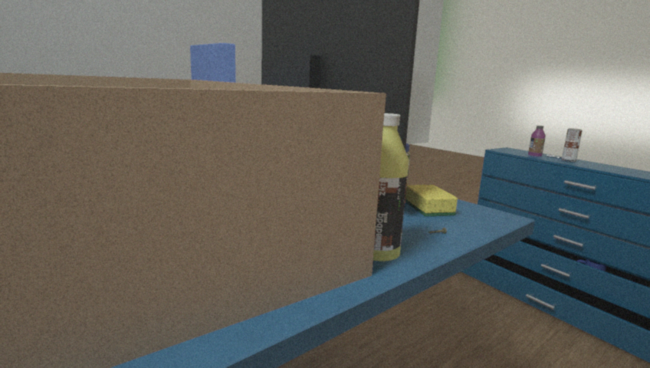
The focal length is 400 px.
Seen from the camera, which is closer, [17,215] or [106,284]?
[17,215]

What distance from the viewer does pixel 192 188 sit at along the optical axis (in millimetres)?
331

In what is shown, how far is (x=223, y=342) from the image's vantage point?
360 mm

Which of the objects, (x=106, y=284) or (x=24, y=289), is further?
(x=106, y=284)

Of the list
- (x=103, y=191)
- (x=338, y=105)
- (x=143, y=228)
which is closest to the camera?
(x=103, y=191)

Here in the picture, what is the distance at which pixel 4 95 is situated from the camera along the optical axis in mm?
245

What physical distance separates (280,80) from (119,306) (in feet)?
2.569

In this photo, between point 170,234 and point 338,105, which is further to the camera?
point 338,105

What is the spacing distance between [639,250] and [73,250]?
5.596 ft

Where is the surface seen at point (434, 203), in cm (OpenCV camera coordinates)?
(19.7, 3.5, 72.2)

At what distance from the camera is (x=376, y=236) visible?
53.0 cm

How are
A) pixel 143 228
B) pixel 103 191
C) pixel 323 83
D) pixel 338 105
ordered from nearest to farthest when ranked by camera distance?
pixel 103 191, pixel 143 228, pixel 338 105, pixel 323 83

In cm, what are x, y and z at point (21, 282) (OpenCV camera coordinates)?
(-20.6, 6.7, 27.2)

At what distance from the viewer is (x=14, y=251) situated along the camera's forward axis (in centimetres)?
26.6

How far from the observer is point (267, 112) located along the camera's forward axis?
35.7cm

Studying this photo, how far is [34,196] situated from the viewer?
0.266m

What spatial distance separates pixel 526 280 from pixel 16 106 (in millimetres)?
1750

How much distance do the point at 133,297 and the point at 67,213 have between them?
8.6 centimetres

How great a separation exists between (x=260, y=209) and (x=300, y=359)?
3.379 feet

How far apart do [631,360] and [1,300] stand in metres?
1.697

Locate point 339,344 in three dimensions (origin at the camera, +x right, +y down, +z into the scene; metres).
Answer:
(0.047, 0.536, 1.339)

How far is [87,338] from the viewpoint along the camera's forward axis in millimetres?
307

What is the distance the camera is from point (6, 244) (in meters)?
0.263
